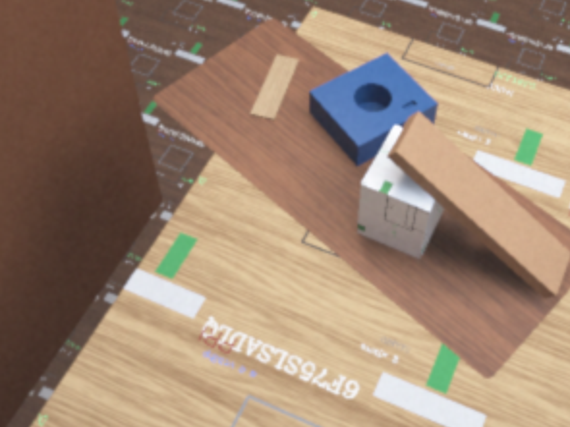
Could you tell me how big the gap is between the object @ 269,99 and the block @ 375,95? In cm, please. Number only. 3.8
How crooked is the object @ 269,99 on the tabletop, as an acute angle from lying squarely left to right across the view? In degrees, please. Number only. 73
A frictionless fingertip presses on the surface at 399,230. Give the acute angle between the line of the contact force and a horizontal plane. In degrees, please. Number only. 0
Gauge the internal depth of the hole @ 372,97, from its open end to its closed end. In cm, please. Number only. 3.5
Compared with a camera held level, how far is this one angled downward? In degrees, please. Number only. 56
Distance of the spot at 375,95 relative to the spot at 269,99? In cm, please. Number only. 13.5
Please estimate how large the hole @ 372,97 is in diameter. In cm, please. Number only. 4.7
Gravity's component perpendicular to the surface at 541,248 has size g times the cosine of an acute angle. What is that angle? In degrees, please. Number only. 34
